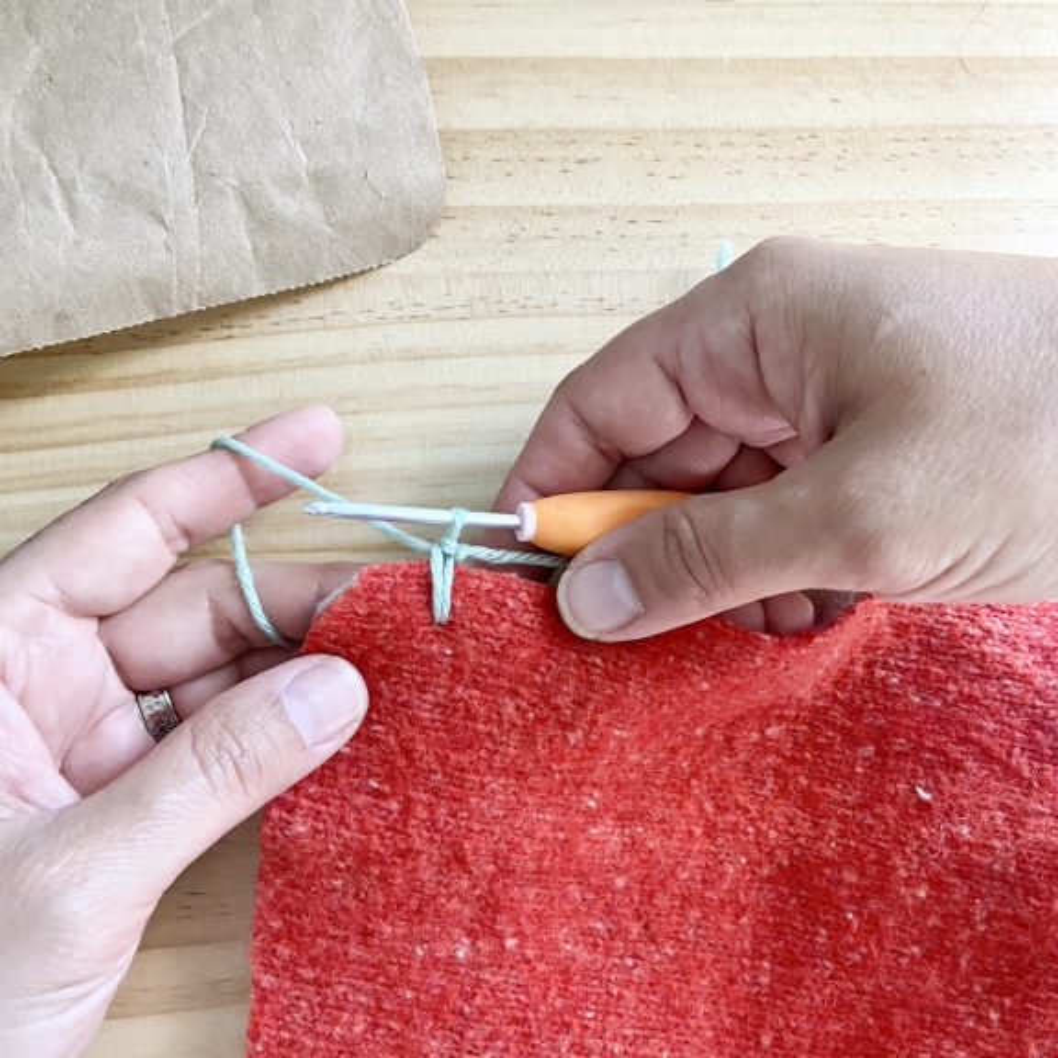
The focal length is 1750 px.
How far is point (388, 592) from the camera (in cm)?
34.5
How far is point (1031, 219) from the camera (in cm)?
41.6
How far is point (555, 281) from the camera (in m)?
0.403
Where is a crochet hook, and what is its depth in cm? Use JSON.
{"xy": [529, 518], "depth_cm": 34.6}
